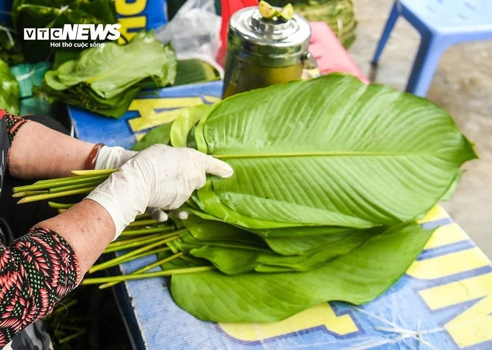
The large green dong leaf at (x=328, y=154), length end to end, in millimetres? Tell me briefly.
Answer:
close to 375 millimetres
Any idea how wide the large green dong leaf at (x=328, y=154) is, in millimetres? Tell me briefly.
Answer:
About 202 millimetres across.
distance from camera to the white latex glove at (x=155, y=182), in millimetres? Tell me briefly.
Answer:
It's roughly 903 millimetres from the lens.
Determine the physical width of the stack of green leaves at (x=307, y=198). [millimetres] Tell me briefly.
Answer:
Just about 322 millimetres.
